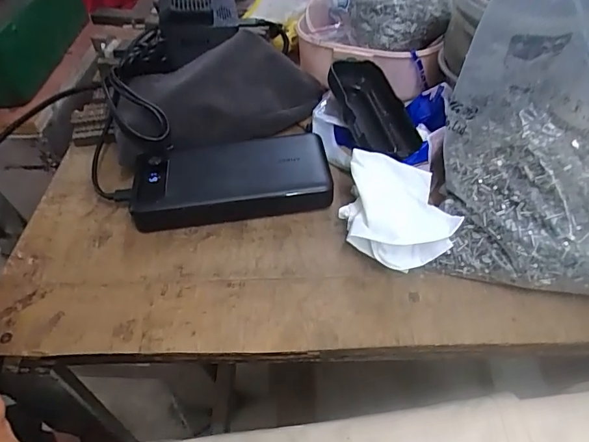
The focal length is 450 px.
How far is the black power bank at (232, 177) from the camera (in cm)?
36.3
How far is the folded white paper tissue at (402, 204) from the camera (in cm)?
32.2
